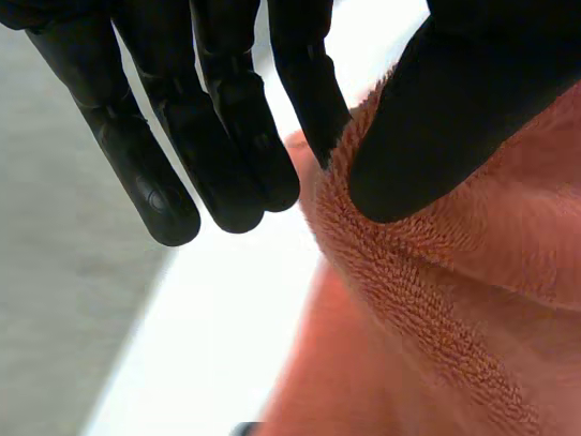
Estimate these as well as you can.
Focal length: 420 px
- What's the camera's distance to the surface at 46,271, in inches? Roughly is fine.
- About 24 in.
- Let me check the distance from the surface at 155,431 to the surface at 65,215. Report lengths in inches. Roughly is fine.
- About 15 in, straight-line.
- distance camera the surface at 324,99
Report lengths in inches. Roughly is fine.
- 5 in, roughly.
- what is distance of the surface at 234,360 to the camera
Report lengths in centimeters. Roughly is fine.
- Close to 39 cm.
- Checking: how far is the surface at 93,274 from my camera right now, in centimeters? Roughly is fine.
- About 64 cm from the camera.
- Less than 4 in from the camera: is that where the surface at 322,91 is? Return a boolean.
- false
